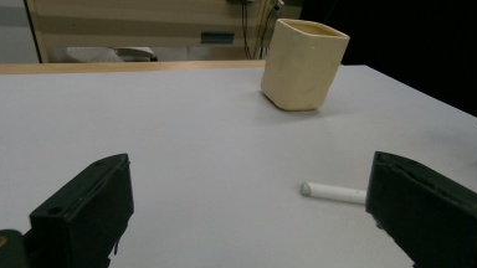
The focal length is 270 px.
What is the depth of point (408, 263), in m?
0.21
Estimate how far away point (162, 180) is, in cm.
24.0
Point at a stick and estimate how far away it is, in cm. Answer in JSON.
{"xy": [333, 191], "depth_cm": 25.2}
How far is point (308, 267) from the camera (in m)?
0.19
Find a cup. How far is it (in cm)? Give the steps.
Position in the image: (302, 61)
Edges: (267, 55), (334, 77)
Apparent size = sqrt((334 - 267)^2 + (77 - 55)^2) = 71 px
Real size: about 9.7 cm
Depth = focal length * real size / apparent size = 270 * 9.7 / 71 = 36.9 cm
